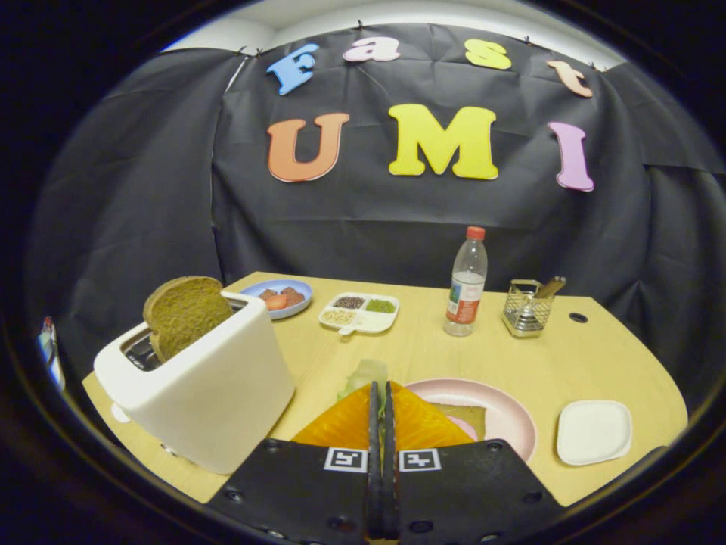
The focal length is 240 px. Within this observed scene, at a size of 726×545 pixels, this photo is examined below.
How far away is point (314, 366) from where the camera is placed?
0.392 meters

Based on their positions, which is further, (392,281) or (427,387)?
(392,281)

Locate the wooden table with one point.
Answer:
(581, 364)

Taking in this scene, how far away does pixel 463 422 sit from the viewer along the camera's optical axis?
8.62 inches

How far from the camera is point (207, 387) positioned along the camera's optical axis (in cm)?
15.1

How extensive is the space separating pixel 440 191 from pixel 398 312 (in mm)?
459

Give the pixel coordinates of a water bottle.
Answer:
[466, 284]

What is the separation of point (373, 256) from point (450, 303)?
0.420m

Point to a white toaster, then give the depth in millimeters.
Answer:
(203, 379), 149 millimeters

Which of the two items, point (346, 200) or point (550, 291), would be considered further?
point (346, 200)

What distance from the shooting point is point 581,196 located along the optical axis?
0.540 metres

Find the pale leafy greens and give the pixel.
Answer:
[364,375]

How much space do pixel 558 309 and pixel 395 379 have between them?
494 mm

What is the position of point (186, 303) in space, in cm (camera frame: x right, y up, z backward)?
(-16.6, -3.1, -18.0)

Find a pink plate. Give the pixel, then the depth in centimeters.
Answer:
(506, 401), 23.0 centimeters

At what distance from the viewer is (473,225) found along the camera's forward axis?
2.354 feet

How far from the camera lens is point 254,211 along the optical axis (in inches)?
32.53

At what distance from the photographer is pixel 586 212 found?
0.549 meters

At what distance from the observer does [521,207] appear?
0.646m

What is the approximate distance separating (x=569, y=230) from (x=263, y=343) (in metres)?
0.931

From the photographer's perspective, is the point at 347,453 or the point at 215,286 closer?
the point at 347,453

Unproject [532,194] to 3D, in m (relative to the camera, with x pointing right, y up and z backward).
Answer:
(0.546, 0.300, -0.616)
